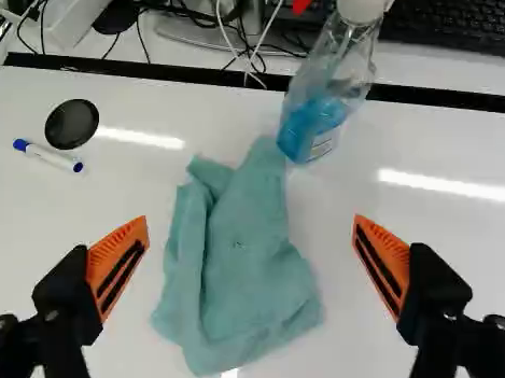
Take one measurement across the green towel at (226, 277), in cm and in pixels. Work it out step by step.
True span ≈ 25.1 cm
Endpoints: (198, 158), (247, 361)
Apparent span = √((247 - 198)² + (361 - 158)²) = 209 px
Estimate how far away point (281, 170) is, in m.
0.334
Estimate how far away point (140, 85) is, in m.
0.422
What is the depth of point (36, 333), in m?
0.098
